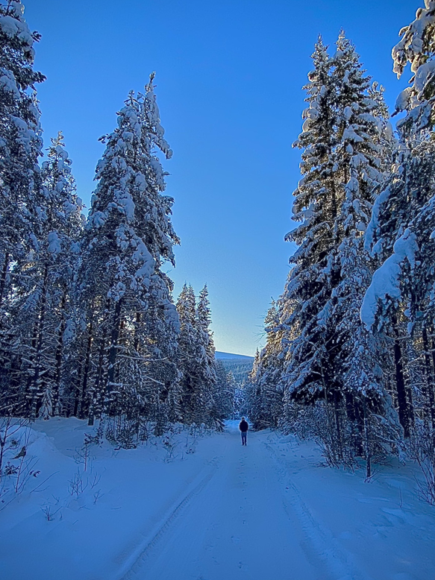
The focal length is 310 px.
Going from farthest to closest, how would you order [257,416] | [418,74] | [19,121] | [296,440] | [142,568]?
1. [257,416]
2. [296,440]
3. [19,121]
4. [418,74]
5. [142,568]

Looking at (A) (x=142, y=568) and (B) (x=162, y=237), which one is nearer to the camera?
(A) (x=142, y=568)

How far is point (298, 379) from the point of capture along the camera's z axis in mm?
11563

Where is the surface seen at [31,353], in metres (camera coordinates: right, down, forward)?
(-10.58, 3.68, 18.59)

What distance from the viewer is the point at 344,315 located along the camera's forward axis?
32.8 feet

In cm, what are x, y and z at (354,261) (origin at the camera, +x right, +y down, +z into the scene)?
(457, -95, 1006)

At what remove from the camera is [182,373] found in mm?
26487

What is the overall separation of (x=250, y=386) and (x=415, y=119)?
172 feet

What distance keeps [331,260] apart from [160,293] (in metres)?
7.73

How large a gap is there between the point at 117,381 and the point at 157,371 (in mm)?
2523

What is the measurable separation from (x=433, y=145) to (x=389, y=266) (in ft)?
10.6

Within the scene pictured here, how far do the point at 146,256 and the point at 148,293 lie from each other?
5.41ft

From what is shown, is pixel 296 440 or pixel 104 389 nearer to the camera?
pixel 104 389

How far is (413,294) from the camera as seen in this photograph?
587 centimetres

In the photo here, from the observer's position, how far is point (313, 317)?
39.1ft

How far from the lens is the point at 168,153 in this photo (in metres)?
16.7

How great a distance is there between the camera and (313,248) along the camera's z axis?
12471mm

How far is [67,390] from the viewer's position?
1199 inches

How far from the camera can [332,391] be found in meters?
11.7

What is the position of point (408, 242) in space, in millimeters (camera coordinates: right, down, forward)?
(3573, -879, 5572)

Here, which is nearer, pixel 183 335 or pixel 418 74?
pixel 418 74

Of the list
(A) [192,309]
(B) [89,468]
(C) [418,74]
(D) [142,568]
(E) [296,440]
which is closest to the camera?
(D) [142,568]

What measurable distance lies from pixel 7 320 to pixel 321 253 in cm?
1591
